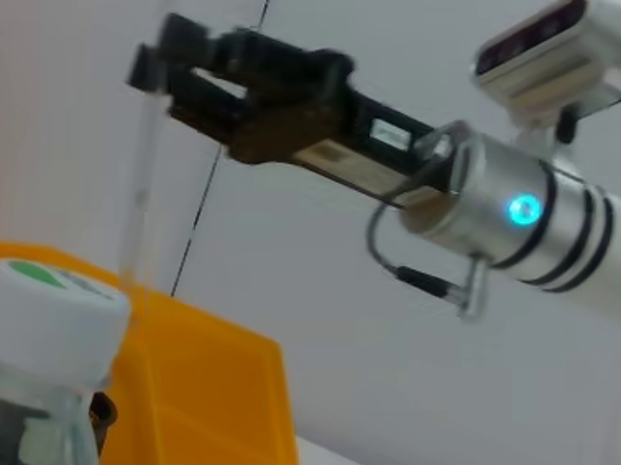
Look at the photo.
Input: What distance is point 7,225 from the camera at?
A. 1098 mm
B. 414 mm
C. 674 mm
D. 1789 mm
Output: C
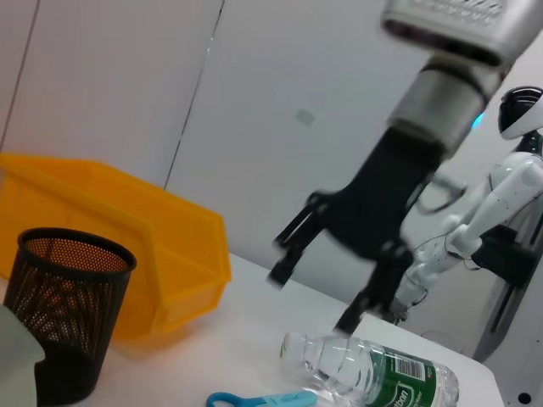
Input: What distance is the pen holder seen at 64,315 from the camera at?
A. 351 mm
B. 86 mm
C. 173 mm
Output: A
